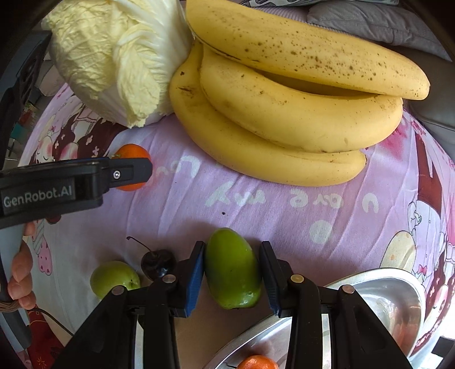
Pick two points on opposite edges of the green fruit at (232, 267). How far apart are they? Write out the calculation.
Physical size ≈ 3.3 cm
Edge pixels: (205, 274), (258, 262)
Size in pixels = sqrt((258 - 205)^2 + (274 - 262)^2) = 54 px
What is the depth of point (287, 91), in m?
0.082
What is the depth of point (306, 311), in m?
0.052
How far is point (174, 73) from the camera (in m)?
0.100
